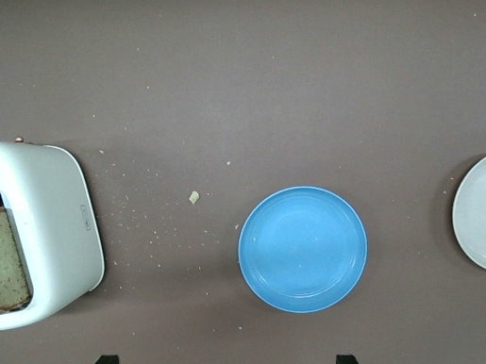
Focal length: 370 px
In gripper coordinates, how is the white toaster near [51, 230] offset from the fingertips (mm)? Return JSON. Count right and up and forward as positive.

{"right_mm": -232, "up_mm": 31, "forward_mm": 278}

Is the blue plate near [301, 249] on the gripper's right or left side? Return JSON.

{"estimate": "right"}

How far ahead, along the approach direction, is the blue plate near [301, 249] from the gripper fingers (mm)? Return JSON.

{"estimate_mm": 415}

